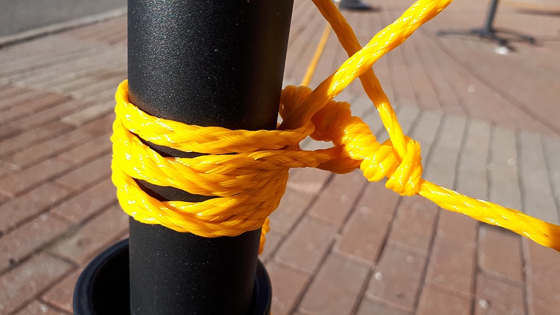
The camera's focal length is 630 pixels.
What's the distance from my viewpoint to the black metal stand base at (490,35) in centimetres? about 325.1cm
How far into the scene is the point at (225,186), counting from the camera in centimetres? about 92.2cm
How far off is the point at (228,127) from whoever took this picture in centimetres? about 92.0cm
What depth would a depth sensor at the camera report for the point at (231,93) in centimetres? about 90.9cm
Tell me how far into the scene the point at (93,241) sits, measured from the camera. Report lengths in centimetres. about 150.7cm
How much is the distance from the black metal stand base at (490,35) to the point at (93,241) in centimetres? about 246.8cm
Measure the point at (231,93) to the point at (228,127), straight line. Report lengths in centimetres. about 5.0cm
